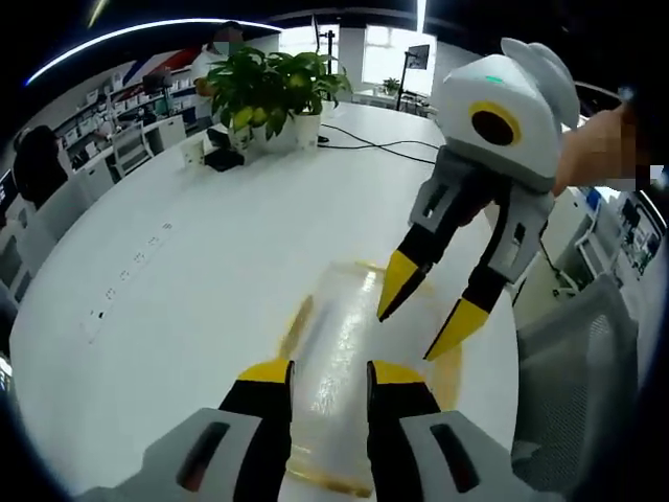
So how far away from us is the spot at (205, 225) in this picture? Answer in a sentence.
The camera's distance to the spot at (205, 225) comes out to 33.2 centimeters.
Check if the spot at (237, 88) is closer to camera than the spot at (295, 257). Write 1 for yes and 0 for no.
0
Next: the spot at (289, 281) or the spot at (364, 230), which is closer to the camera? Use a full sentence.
Of the two, the spot at (289, 281) and the spot at (364, 230), the one nearest the camera is the spot at (289, 281).
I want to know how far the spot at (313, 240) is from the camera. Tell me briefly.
The depth at the spot at (313, 240) is 31.6 centimeters.
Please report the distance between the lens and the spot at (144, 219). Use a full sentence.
Seen from the camera, the spot at (144, 219) lies at a depth of 34.7 centimeters.
